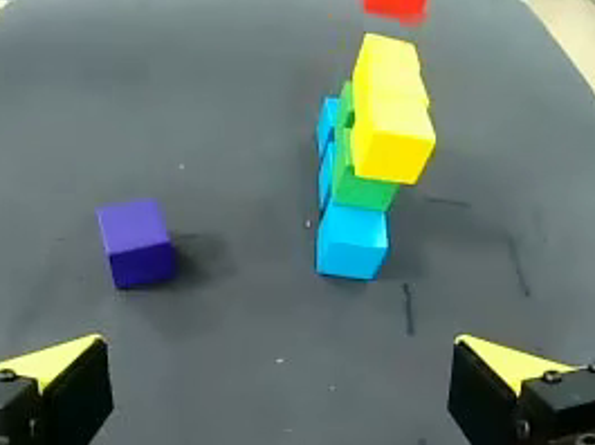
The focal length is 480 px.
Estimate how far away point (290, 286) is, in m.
0.242
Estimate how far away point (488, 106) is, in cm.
41.2
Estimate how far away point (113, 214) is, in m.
0.216
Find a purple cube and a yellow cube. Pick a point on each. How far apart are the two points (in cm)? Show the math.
Purple cube: pixel (135, 237), depth ≈ 21.0 cm
Yellow cube: pixel (396, 138), depth ≈ 20.5 cm
Offset across the image ≈ 12.6 cm
Depth offset = 21.0 − 20.5 = 0.5 cm
Straight-line distance = √(offset across the image² + depth offset²) = √(12.6² + 0.5²) = 12.6 cm
